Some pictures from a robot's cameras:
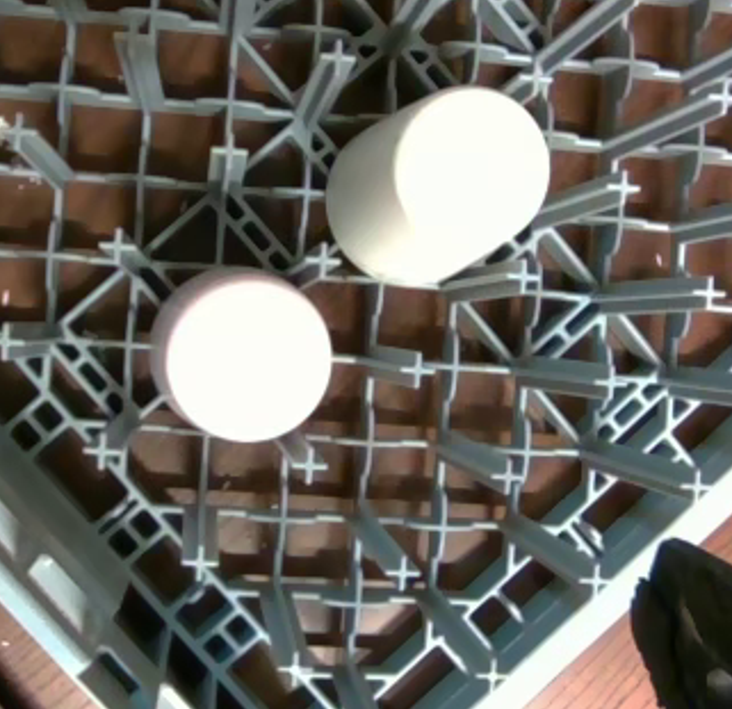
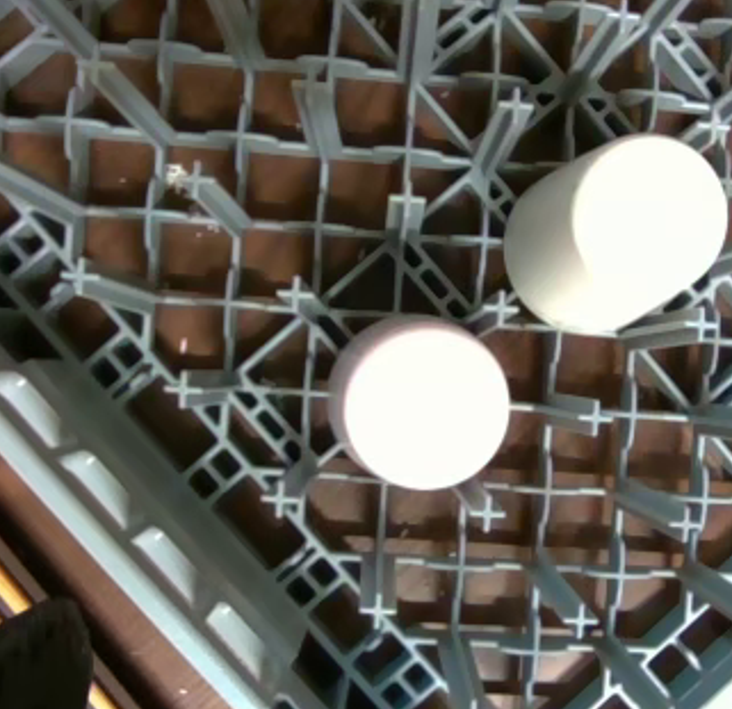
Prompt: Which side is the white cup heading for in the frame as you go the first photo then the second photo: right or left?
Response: right

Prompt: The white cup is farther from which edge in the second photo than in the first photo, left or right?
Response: left

